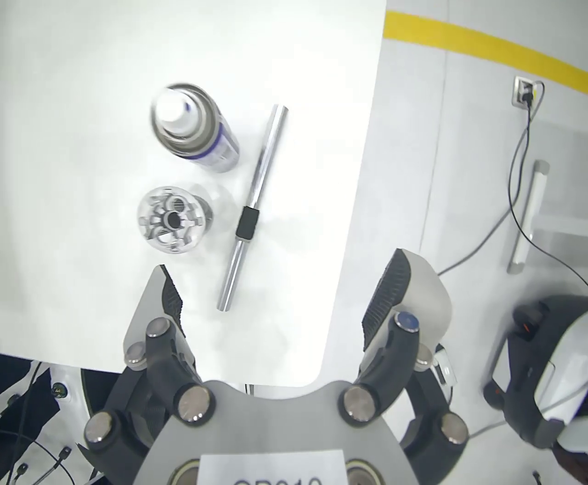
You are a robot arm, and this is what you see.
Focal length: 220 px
the can near 198,132 depth estimate = 134 mm.
sensor-to-rod near 256,202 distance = 239 mm.
depth at the spot at pixel 266,294 = 266 mm.
